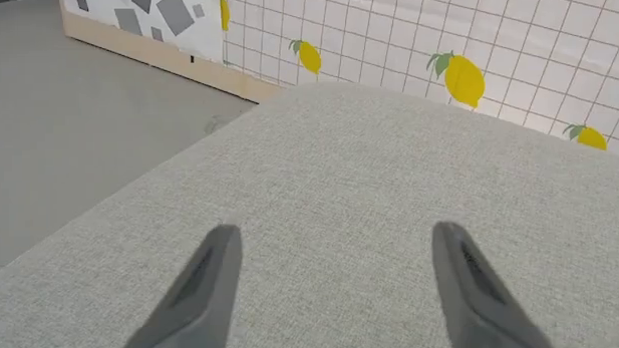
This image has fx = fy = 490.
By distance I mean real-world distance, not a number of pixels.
* **measured distance point (396, 97) to point (414, 252):** 23.7 centimetres
* **distance from point (48, 58) to point (567, 196):** 134.1 centimetres
* **point (100, 99) depth value:** 115.9 centimetres
* **point (48, 58) camera range:** 131.1 centimetres
* **deeper of point (414, 252) and point (567, 196):** point (567, 196)
* **z offset point (396, 97) from point (398, 283):** 22.5 centimetres
* **point (125, 71) depth estimate:** 128.6 centimetres
